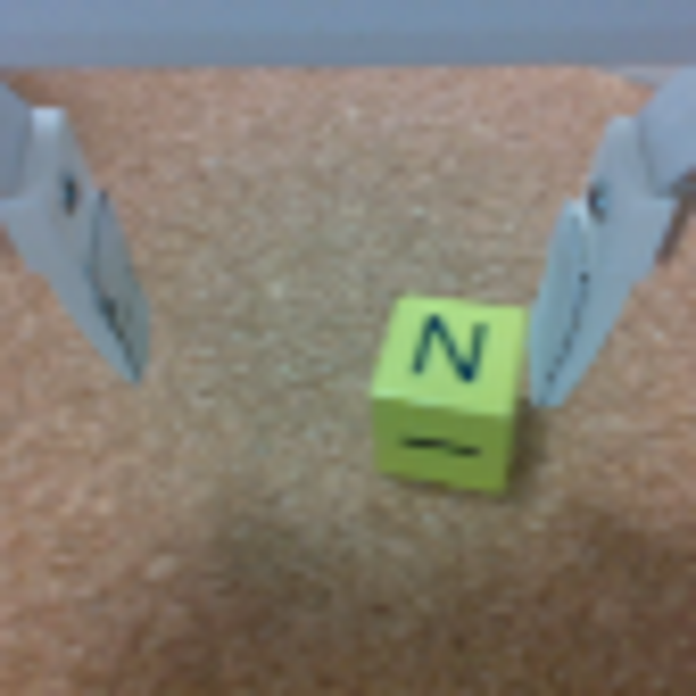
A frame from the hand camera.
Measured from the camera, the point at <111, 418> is 0.251 m away.
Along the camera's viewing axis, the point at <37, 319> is 0.279 m out.
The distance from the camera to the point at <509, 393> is 0.206 m.
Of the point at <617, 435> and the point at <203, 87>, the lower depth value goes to the point at <617, 435>.
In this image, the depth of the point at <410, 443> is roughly 0.218 m.
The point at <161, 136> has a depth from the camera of 0.339 m.
